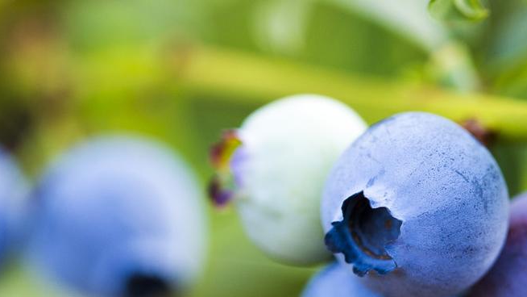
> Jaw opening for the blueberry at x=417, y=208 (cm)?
1.4
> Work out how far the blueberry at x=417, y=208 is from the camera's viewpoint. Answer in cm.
10.0
